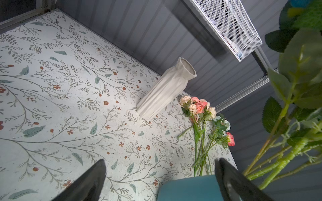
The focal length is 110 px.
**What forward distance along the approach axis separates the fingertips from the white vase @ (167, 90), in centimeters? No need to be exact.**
Roughly 26cm

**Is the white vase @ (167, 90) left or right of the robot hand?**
Right

